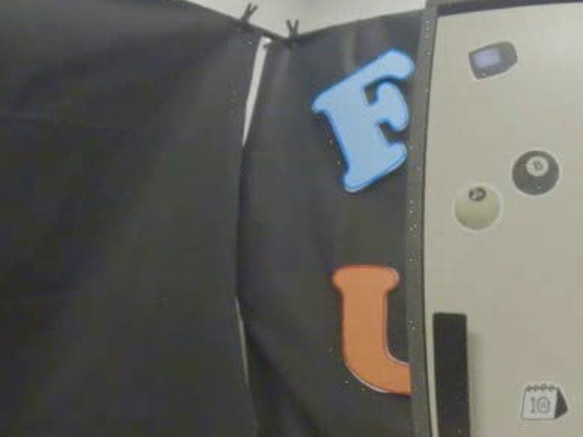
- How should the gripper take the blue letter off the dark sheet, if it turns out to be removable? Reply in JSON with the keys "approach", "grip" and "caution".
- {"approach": "move in slowly, facing the dark sheet", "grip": "pinch the letter lightly by an exposed edge", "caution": "stop if it does not come away easily, so the sheet is not torn or pulled down"}
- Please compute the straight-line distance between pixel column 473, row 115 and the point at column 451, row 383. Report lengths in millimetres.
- 273 mm
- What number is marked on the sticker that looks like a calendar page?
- It is marked with the number 10.
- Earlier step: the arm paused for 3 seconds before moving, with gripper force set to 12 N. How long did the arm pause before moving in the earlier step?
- The arm paused for 3 seconds.
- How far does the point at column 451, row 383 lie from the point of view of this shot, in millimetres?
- 378 mm
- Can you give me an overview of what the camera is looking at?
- Dark sheeting covers the left and middle of the view, with clips along its top edge and large colourful letter shapes on part of it. On the right is a pale panel with a dark edge, decorated with several small stickers and with a dark vertical strip low down.
